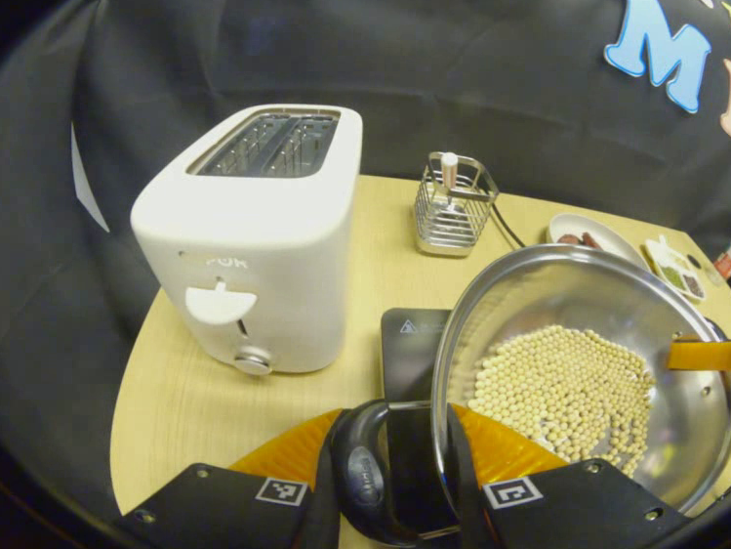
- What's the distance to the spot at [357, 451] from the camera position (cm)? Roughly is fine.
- 11 centimeters.
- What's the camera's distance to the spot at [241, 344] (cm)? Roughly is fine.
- 20 centimeters.
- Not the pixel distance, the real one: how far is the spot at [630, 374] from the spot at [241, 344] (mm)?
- 334 millimeters.
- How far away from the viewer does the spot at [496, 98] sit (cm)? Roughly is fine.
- 39 centimeters.
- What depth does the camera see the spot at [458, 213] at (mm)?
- 325 millimeters.
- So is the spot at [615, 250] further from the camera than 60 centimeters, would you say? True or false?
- False.
